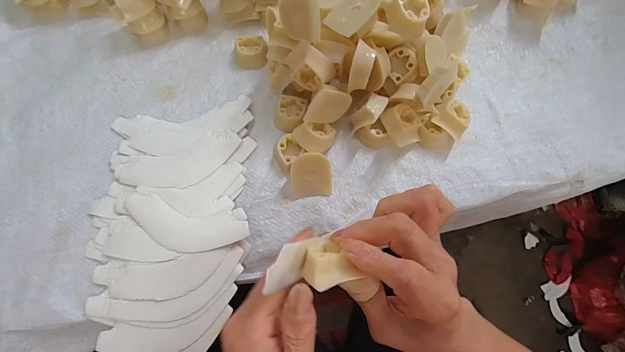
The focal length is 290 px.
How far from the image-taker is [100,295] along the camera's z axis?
253mm

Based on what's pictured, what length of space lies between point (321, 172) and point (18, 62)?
362 mm

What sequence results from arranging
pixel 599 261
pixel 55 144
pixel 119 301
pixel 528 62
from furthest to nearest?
1. pixel 599 261
2. pixel 528 62
3. pixel 55 144
4. pixel 119 301

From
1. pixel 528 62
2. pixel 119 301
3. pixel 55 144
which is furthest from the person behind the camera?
pixel 528 62

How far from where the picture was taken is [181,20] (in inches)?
13.60

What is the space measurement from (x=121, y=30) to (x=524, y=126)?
483 mm

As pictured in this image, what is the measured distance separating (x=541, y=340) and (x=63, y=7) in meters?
1.38

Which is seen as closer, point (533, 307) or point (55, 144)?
point (55, 144)

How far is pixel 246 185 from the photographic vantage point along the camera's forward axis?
0.956 ft

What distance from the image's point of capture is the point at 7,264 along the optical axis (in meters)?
0.26

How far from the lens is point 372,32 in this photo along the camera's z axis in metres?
0.27

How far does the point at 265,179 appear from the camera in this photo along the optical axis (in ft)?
0.97

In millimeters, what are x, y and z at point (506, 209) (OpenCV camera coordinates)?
(227, 39, 339)

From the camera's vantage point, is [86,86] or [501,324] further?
[501,324]

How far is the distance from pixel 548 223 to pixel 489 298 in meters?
0.35

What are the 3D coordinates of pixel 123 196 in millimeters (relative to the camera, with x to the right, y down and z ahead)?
(-180, 20, 276)

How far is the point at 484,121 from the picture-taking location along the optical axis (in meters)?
0.33

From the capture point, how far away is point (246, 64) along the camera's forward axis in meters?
0.33

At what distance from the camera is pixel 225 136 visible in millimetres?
298

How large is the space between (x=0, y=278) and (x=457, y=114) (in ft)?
1.48

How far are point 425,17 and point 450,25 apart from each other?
5.4 centimetres

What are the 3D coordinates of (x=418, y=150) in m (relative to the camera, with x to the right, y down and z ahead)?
(0.115, -0.028, 0.313)
